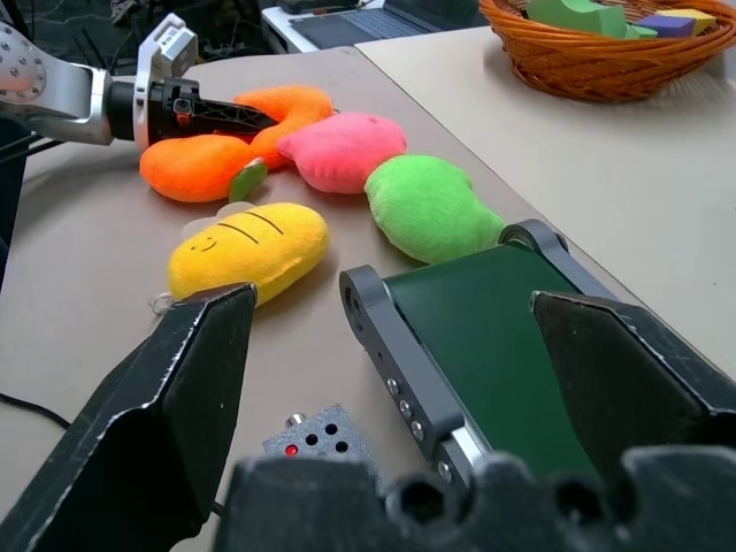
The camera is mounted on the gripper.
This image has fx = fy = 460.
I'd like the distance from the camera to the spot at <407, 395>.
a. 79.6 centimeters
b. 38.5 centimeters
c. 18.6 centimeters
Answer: c. 18.6 centimeters
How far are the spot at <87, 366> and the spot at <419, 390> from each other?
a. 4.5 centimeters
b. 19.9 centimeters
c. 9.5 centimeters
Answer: b. 19.9 centimeters
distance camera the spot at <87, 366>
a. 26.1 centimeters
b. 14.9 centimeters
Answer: a. 26.1 centimeters
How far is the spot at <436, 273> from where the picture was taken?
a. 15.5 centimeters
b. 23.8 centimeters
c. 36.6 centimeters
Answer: b. 23.8 centimeters
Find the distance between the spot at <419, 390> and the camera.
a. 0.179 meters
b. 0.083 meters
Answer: a. 0.179 meters
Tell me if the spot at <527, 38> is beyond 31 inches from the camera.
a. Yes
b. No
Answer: b. No
